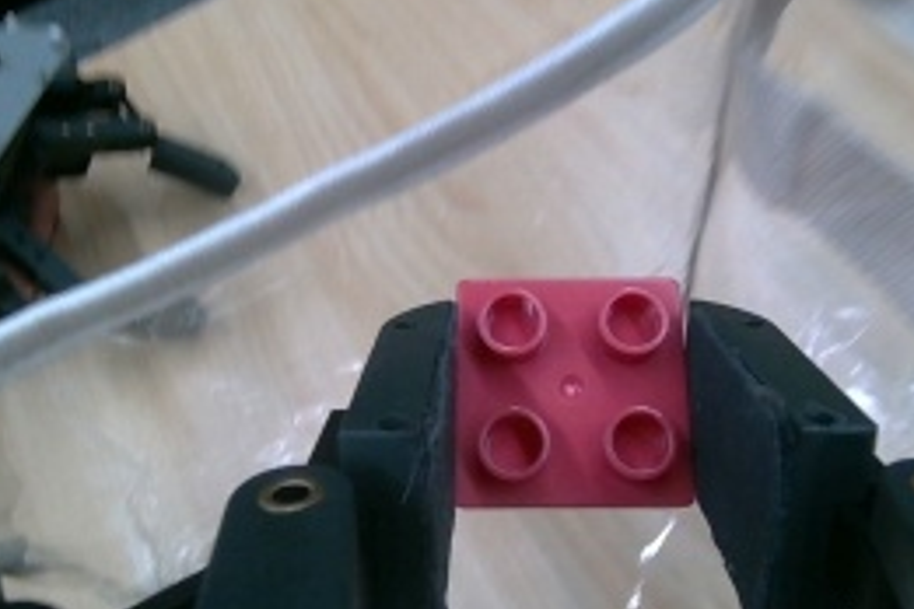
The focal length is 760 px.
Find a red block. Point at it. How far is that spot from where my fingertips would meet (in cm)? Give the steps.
Where the fingertips would meet: pixel (566, 366), depth ≈ 11.2 cm
Red block: pixel (572, 376), depth ≈ 10.8 cm
Ahead = object depth − fingertip depth = 10.8 − 11.2 = -0.4 cm
Right of the fingertips ≈ 0.1 cm
Down from the fingertips ≈ 0.1 cm
Distance = √(ahead² + right² + down²) = √((-0.4)² + 0.1² + 0.1²) = 0.4 cm
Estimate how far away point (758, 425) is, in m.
0.079
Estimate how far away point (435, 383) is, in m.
0.085
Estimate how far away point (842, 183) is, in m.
0.155
